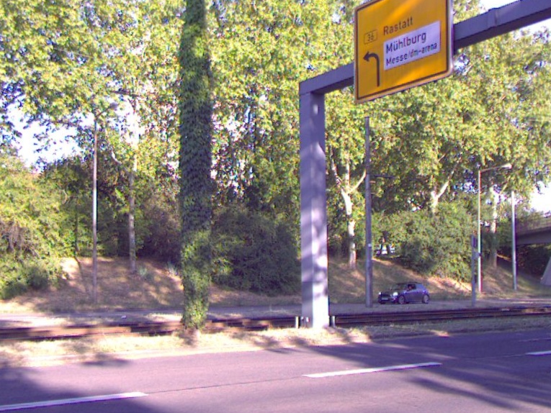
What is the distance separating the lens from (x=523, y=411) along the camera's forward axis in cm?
795

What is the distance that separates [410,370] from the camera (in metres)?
11.0

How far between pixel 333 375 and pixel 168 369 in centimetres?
252

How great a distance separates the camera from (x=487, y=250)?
230 feet

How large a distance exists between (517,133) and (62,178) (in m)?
35.8

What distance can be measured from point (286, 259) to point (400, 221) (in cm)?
1800

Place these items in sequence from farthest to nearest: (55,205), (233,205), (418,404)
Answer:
(233,205), (55,205), (418,404)

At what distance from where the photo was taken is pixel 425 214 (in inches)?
2427

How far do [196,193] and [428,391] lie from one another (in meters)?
7.09

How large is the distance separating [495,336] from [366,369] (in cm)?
674

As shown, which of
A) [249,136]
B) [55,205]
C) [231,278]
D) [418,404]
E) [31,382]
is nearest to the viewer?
[418,404]

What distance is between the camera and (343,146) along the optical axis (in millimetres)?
57815

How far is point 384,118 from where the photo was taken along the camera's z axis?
51.4m

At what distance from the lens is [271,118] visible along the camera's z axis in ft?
160

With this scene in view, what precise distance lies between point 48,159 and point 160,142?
7.76m

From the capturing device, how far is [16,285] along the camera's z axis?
3662cm

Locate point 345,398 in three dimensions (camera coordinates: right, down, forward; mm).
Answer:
(833, 2227, 8552)

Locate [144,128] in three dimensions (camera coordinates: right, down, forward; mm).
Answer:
(-9168, -5224, 48980)

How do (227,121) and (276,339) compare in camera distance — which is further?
(227,121)

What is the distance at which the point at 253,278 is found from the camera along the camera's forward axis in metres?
46.6

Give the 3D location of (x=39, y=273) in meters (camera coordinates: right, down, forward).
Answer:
(-12.79, 3.48, 37.16)

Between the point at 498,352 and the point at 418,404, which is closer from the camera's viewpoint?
the point at 418,404
